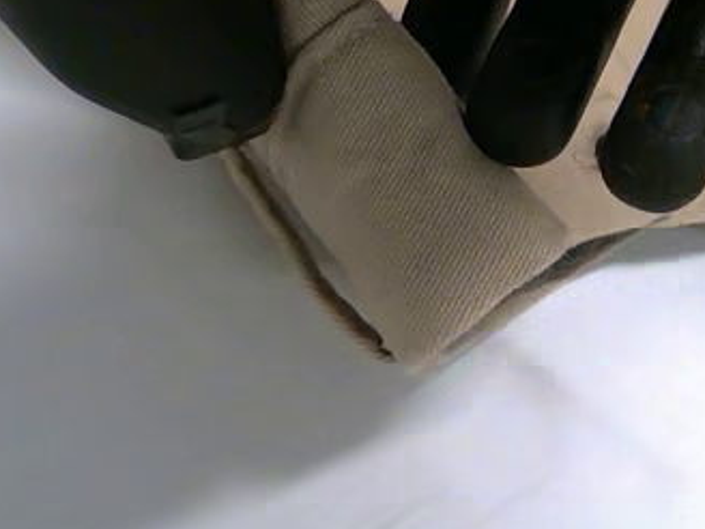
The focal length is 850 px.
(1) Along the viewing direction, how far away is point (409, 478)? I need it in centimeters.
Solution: Depth: 16.9 cm.
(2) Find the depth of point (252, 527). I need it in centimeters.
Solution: 14.5 cm.
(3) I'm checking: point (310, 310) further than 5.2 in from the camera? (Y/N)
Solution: Y
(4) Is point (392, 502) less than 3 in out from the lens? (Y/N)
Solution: N
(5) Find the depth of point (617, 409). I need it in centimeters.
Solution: I'd estimate 21.7 cm.
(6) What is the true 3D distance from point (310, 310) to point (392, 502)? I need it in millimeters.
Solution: Just about 40 mm.
